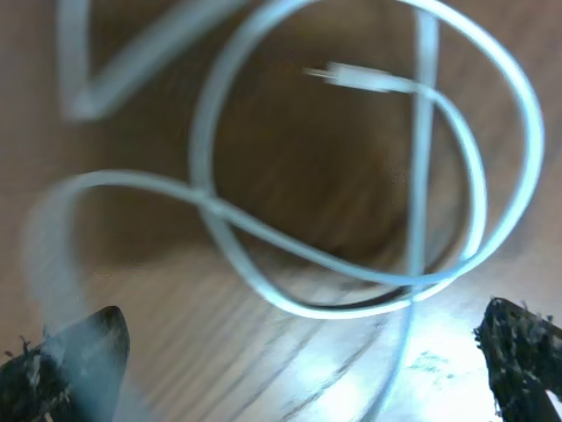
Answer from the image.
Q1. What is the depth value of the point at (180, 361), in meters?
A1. 0.141 m

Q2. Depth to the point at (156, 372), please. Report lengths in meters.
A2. 0.142 m

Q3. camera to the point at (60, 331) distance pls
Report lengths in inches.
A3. 5.6 in

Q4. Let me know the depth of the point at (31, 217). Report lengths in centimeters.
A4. 14.0 cm

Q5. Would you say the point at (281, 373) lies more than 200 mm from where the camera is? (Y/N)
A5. N

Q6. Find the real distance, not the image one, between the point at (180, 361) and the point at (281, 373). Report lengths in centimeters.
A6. 3.7 cm

